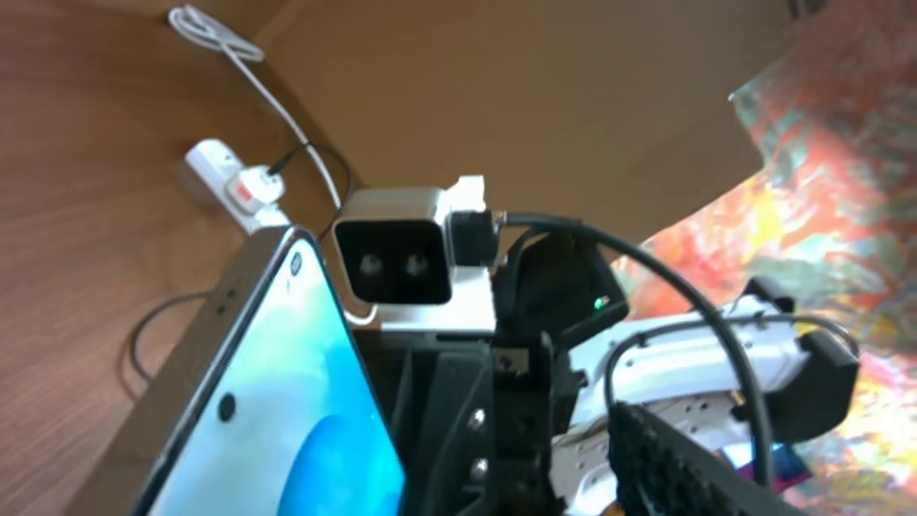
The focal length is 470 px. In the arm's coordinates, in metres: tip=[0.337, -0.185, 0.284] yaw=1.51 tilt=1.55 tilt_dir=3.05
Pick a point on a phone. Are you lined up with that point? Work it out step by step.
Phone: pixel (278, 449)
Where the gripper would land, going straight down: below the image
Error right in the image: about -0.025 m
Error up in the image: about -0.013 m (as if seen from straight overhead; perspective puts the point's pixel above the landing spot)
Image right, in the arm's axes = (cos(yaw), sin(yaw)) = (cos(1.51), sin(1.51)) = (0.061, 0.998)
Image up, in the arm's axes = (-sin(yaw), cos(yaw)) = (-0.998, 0.061)
Move = error right * image right + error up * image up = -0.025 * (0.061, 0.998) + (-0.013) * (-0.998, 0.061) = (0.011, -0.026) m
New position = tip + move = (0.337, -0.185) + (0.011, -0.026) = (0.348, -0.211) m
Distance to move = sqrt(0.011^2 + (-0.026)^2) = 0.028 m
Lined up (within 0.02 m)? 0.028 >= 0.02, so no
